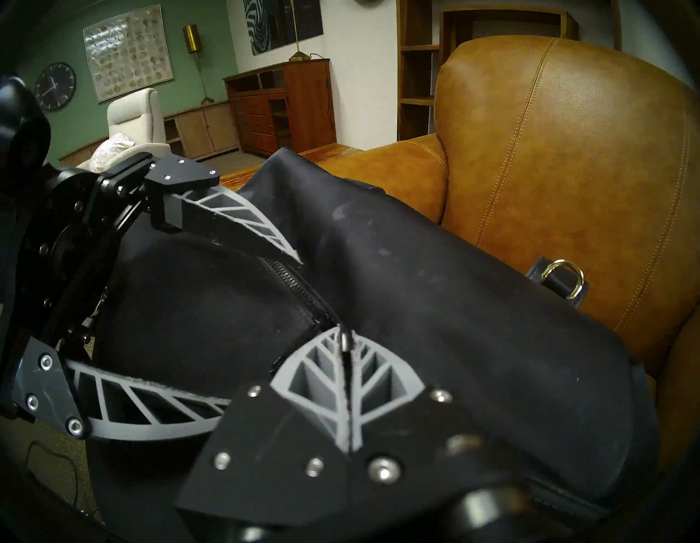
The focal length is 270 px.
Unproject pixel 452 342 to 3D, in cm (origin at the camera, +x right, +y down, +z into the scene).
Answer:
(4.4, 3.1, 10.6)

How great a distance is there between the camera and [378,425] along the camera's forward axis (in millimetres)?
61

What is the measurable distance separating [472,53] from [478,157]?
10.18 inches

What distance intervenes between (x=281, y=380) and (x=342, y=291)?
6.8 cm

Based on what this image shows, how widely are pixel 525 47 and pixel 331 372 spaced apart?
66.7 centimetres

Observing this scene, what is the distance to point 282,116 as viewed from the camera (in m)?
2.44

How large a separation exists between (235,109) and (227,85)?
0.30m

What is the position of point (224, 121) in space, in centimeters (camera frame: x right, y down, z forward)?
(-163.8, -194.4, 333.7)

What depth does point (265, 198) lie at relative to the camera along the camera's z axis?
22.1 centimetres

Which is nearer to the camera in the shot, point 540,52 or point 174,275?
point 174,275

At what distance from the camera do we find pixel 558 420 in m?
0.08

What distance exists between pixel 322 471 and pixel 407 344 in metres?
0.07

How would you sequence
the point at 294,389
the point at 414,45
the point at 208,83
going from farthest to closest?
1. the point at 208,83
2. the point at 414,45
3. the point at 294,389

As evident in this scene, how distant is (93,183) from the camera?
0.10m

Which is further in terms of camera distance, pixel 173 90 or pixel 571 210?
pixel 173 90

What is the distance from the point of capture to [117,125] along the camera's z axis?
6.780ft

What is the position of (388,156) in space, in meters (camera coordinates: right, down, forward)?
(0.090, -0.234, 0.559)

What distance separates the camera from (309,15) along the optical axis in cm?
200.3

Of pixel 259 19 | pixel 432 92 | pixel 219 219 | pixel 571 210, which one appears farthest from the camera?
pixel 259 19

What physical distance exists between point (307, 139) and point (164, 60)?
249.9cm

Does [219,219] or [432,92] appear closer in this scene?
[219,219]

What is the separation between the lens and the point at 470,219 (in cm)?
51.4

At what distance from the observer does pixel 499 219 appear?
1.525 feet
